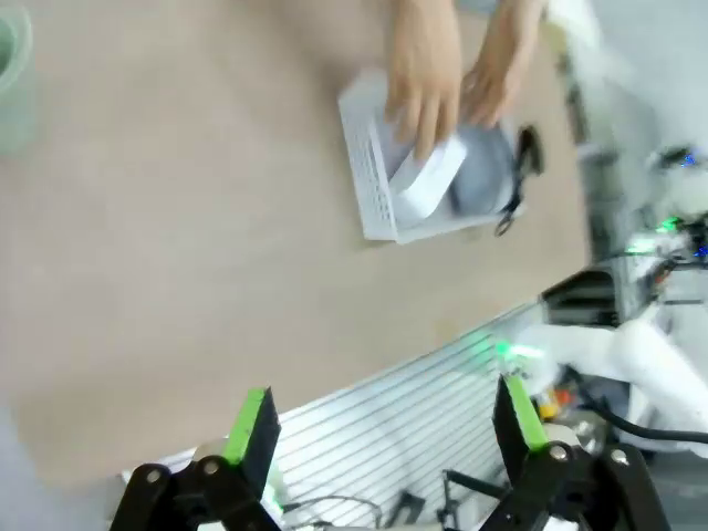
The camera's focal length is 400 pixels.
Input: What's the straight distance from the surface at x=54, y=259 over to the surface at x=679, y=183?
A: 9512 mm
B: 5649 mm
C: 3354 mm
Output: C
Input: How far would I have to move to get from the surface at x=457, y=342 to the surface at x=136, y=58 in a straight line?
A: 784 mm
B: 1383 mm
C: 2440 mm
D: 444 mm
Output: A
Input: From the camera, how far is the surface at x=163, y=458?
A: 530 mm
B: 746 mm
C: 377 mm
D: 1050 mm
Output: C
